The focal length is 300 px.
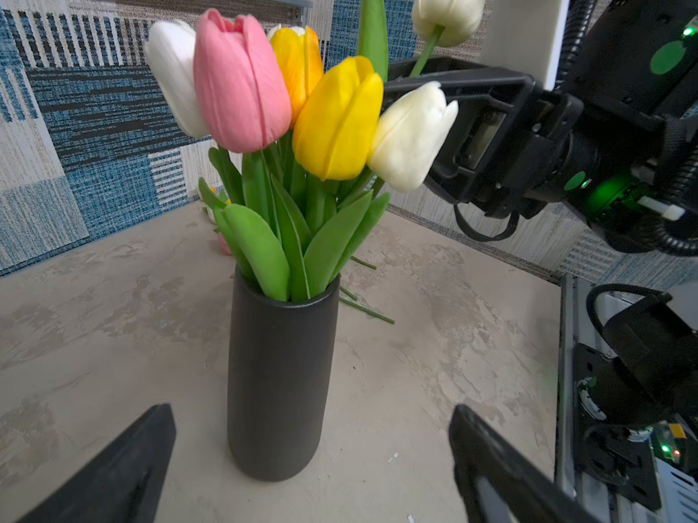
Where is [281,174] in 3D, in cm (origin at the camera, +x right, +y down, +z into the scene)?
(-3.6, -4.2, 14.8)

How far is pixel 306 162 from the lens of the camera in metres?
0.127

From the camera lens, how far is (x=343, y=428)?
0.336 meters

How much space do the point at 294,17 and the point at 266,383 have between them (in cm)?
80.6

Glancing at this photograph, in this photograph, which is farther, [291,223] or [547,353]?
[547,353]

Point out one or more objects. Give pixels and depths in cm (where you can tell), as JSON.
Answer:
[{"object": "cream tulip", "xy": [446, 16]}, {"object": "black vase", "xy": [282, 363], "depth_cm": 18.8}]

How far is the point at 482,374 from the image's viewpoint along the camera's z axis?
1.428 feet

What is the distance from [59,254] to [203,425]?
405 mm

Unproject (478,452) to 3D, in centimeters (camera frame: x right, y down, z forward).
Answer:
(3.4, 4.9, 8.8)

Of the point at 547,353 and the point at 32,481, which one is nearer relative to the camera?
the point at 32,481

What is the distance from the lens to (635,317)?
364 mm

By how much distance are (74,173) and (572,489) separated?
0.784 m

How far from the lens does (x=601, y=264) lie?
65.0 centimetres

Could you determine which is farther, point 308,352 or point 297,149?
point 308,352

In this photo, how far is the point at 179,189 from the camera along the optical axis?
2.027ft

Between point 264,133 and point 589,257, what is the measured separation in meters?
0.734

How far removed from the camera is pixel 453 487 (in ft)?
1.051

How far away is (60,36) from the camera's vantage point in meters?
0.357
